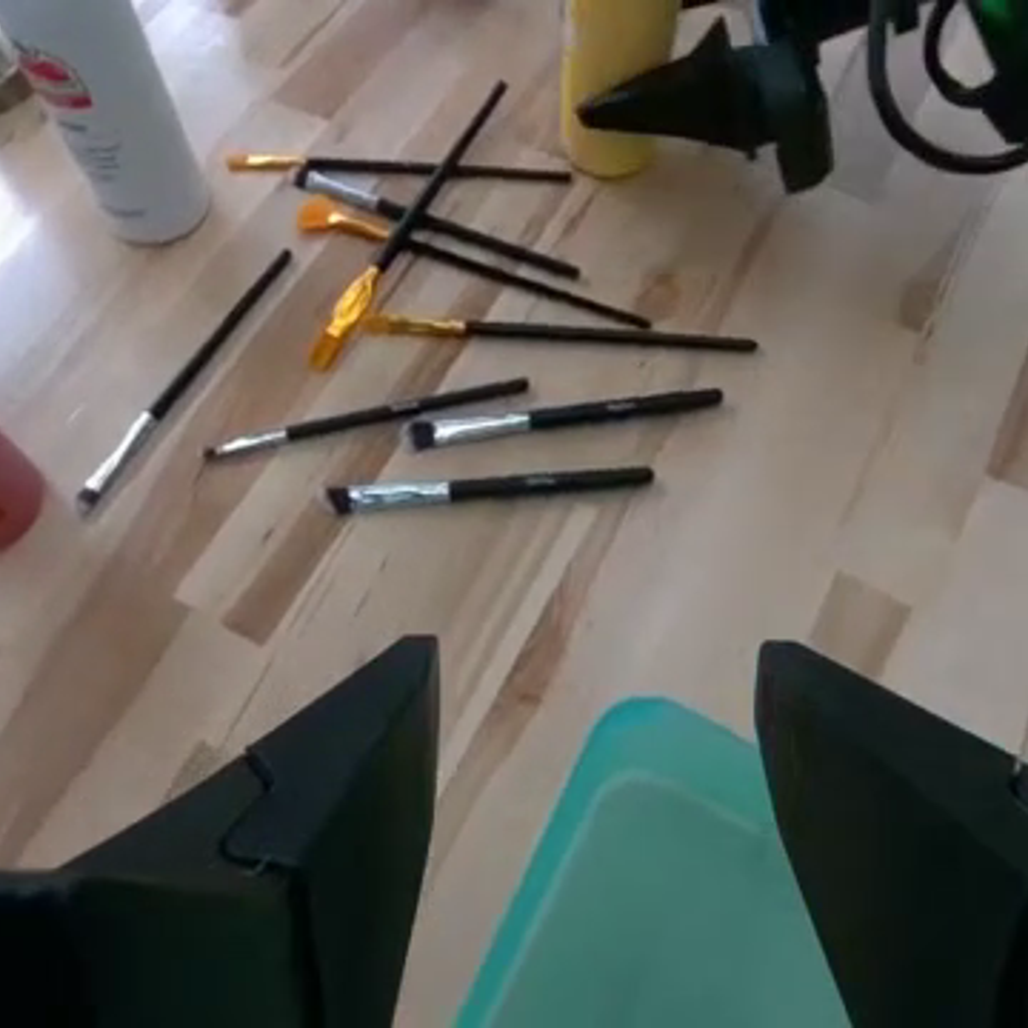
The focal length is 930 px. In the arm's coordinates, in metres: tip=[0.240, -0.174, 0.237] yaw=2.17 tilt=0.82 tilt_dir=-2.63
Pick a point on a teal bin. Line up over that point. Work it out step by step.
Teal bin: pixel (658, 929)
Spot straight below the gripper: (480, 886)
Offset right in the picture ~ 0.059 m
Offset up in the picture ~ -0.014 m
Picture right, in the arm's axes = (cos(yaw), sin(yaw)) = (cos(2.17), sin(2.17)) = (-0.564, 0.826)
Picture up, in the arm's axes = (-sin(yaw), cos(yaw)) = (-0.826, -0.564)
Move = offset right * picture right + offset up * picture up = 0.059 * (-0.564, 0.826) + (-0.014) * (-0.826, -0.564) = (-0.022, 0.057) m
Target = tip + move = (0.240, -0.174) + (-0.022, 0.057) = (0.218, -0.117) m
Distance to move = sqrt((-0.022)**2 + 0.057**2) = 0.061 m
Lined up already (within 0.02 m)? 0.061 >= 0.02, so no
